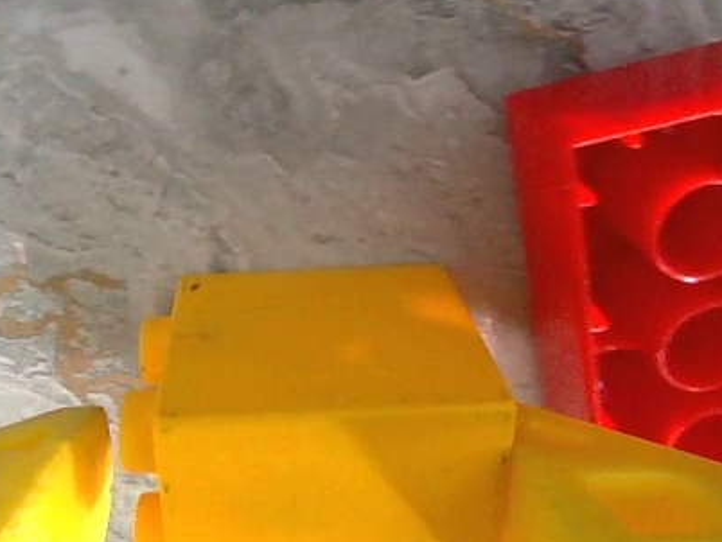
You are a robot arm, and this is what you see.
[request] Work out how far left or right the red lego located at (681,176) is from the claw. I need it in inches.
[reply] Right: 1.7 inches.
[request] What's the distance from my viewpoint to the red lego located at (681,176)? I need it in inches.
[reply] About 3.0 inches.
